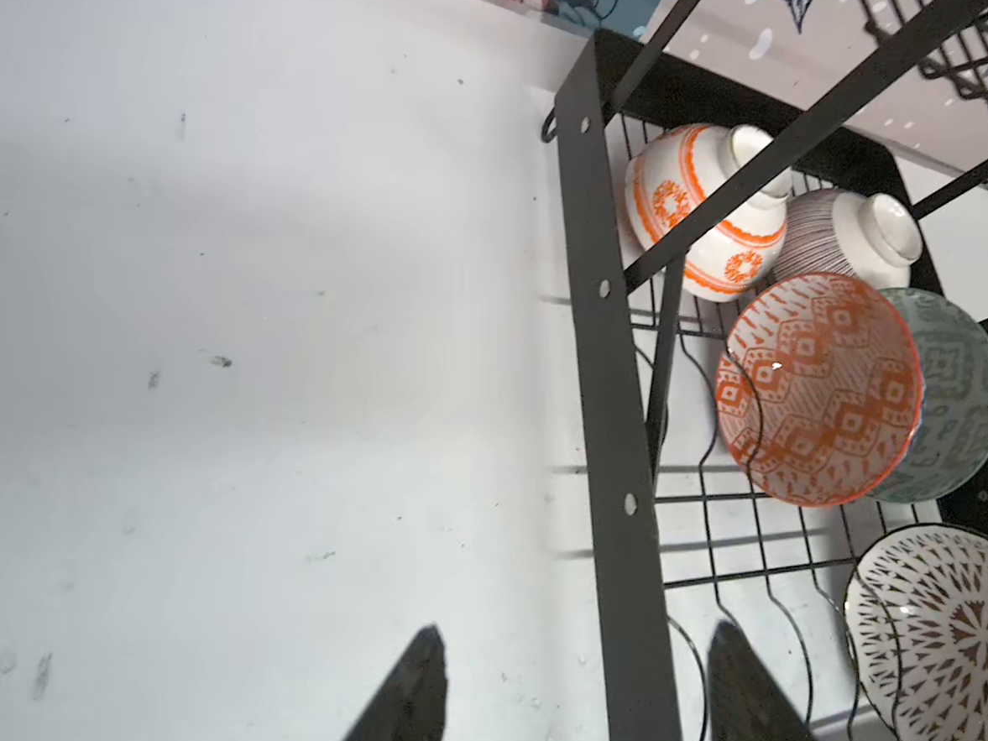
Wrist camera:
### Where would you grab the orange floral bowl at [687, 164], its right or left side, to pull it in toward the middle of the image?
Left.

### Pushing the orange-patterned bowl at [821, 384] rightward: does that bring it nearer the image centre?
No.

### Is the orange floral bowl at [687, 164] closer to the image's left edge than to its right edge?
No.

